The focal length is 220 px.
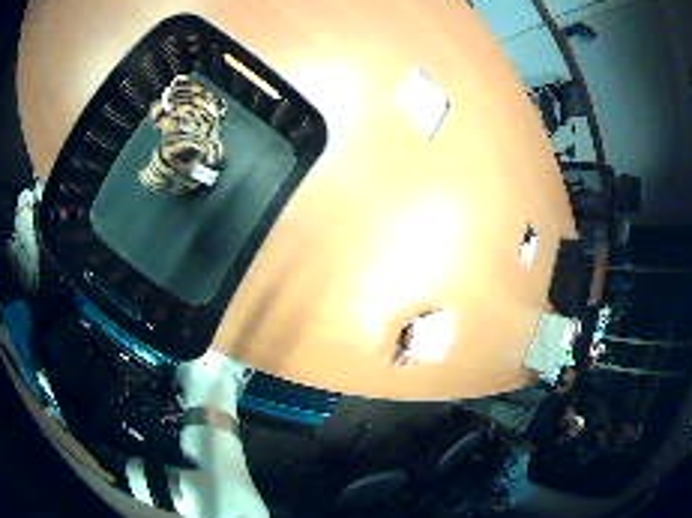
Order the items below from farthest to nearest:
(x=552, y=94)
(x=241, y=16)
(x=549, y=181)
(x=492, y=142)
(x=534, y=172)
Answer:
1. (x=552, y=94)
2. (x=549, y=181)
3. (x=534, y=172)
4. (x=492, y=142)
5. (x=241, y=16)

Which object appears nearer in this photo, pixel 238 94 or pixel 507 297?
pixel 238 94

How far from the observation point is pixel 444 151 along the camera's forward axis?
50.5 cm

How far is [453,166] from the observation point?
20.73 inches

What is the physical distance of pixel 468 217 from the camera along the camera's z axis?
0.584m

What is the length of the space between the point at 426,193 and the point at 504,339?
2.637 ft

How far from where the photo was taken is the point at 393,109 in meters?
0.422

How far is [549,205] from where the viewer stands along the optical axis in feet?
2.894

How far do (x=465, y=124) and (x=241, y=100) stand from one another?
61.1 cm

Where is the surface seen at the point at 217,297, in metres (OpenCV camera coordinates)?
(-0.201, 0.070, 0.334)

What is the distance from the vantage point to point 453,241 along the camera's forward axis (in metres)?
0.573

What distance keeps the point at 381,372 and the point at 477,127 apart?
0.776 metres

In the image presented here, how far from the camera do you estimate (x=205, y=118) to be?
258 millimetres

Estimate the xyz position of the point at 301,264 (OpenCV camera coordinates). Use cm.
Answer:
(-8.4, 1.3, 42.1)

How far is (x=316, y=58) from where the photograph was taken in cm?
33.0

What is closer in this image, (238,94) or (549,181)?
(238,94)

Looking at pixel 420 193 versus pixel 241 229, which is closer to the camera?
pixel 241 229

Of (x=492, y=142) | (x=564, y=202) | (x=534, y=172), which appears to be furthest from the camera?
(x=564, y=202)

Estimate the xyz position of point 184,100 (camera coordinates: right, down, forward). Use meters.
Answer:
(-0.238, -0.198, 0.217)

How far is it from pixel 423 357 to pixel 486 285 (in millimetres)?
372

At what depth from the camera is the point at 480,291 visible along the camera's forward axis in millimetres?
674

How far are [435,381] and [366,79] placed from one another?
2.904ft

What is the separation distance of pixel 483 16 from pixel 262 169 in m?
3.118
